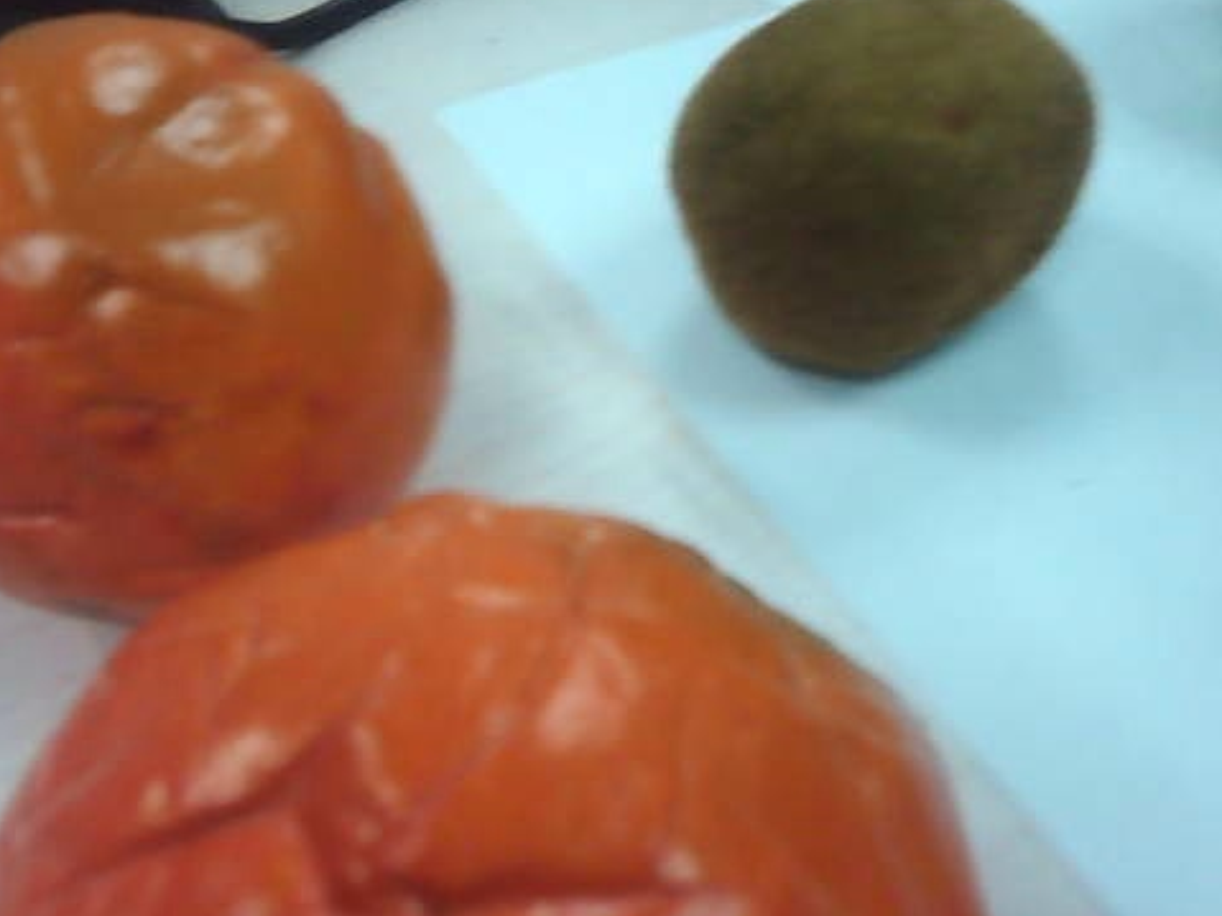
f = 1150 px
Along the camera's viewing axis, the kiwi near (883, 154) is 16 centimetres out.
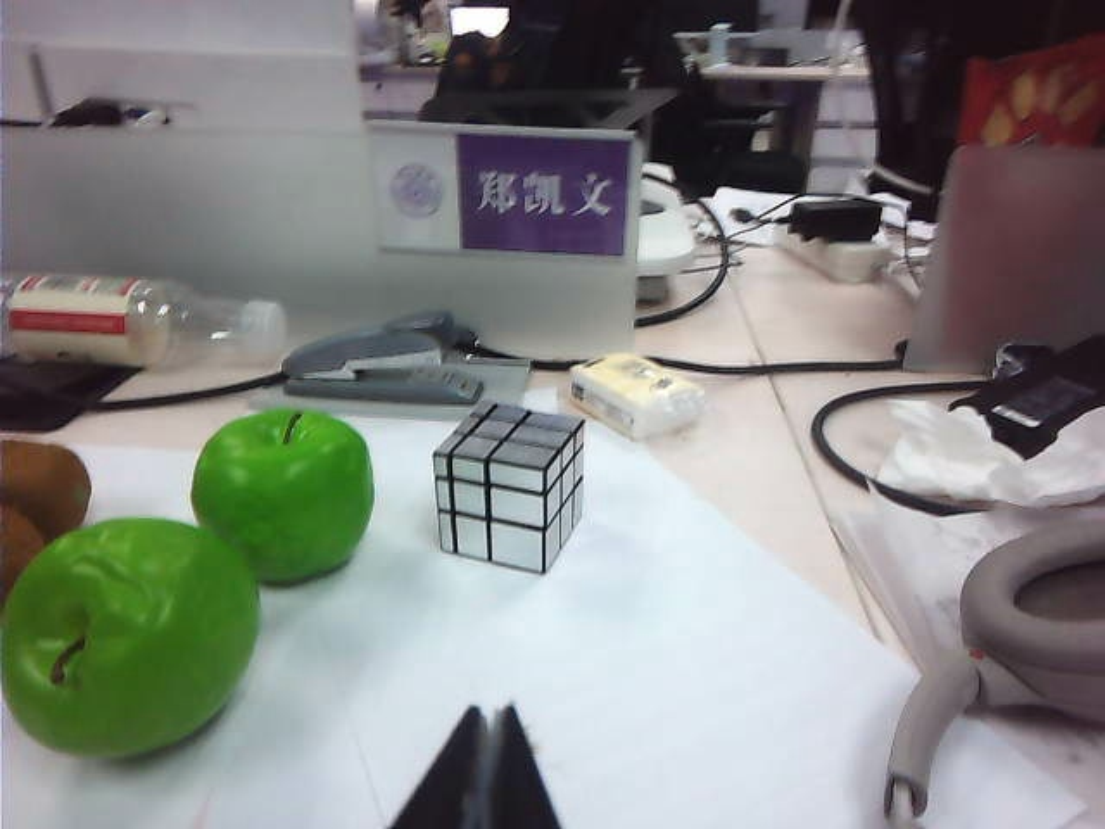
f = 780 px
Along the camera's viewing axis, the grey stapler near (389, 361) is 53 centimetres out.
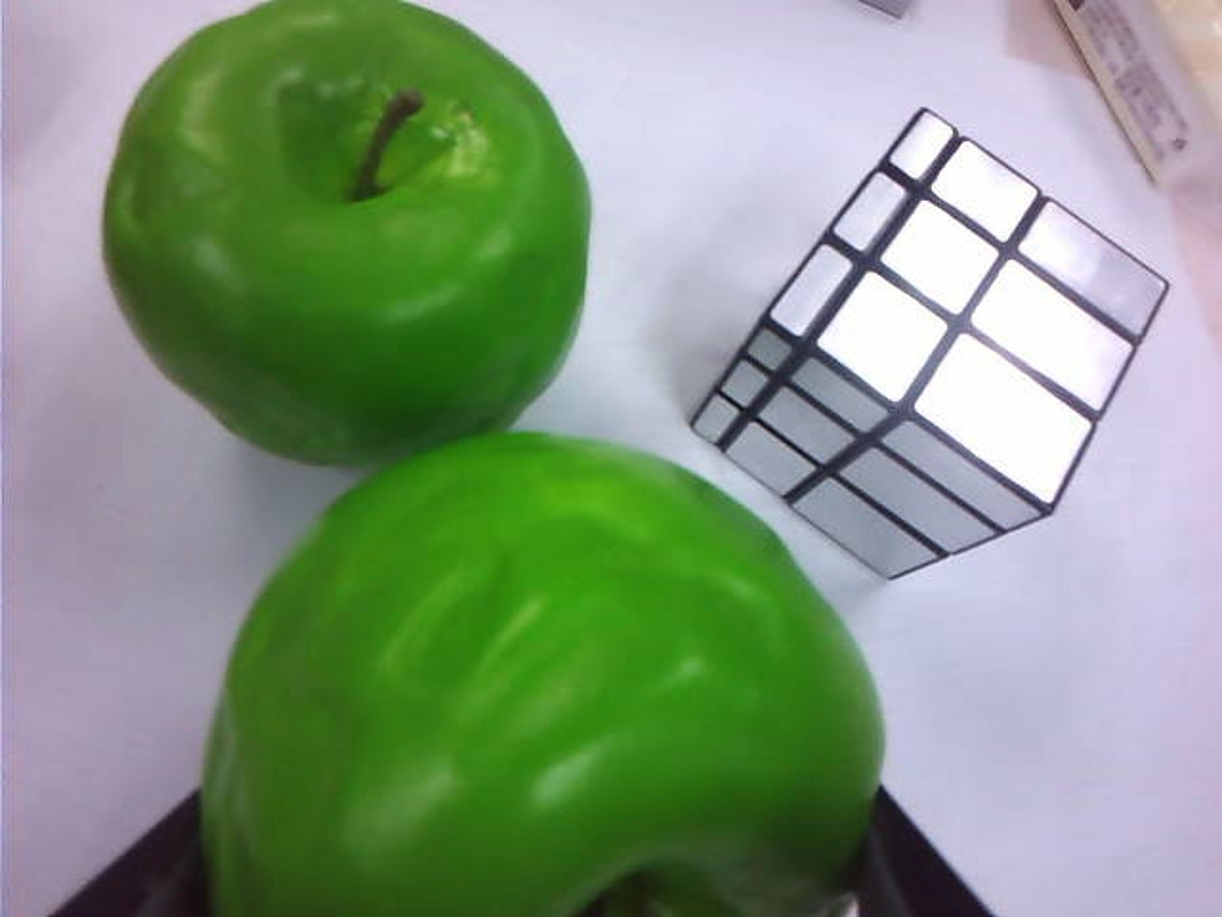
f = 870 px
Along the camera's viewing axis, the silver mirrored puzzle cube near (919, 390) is 14 centimetres out.
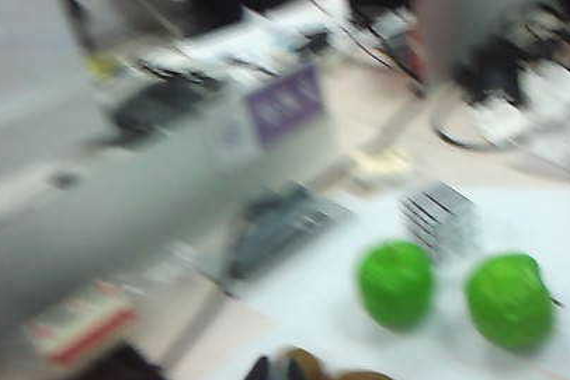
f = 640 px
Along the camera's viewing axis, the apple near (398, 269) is 59 centimetres out.
